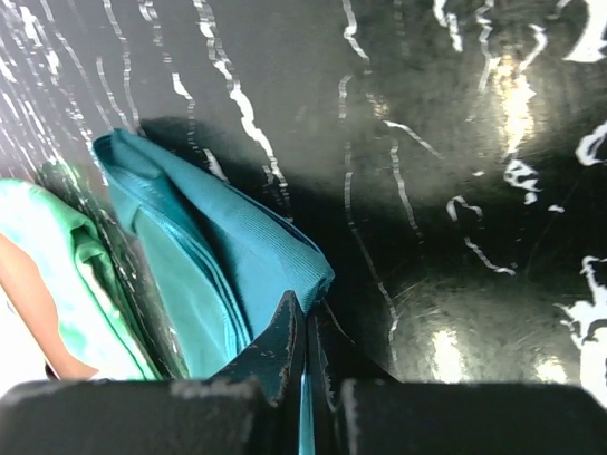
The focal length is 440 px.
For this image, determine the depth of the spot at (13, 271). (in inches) Somewhere near 22.1 inches.
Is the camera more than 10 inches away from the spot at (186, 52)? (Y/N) N
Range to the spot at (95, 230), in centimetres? Approximately 39.0 centimetres.
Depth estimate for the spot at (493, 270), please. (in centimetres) The spot at (493, 270) sits about 10.6 centimetres away.
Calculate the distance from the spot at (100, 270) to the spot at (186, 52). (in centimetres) 30.0 centimetres
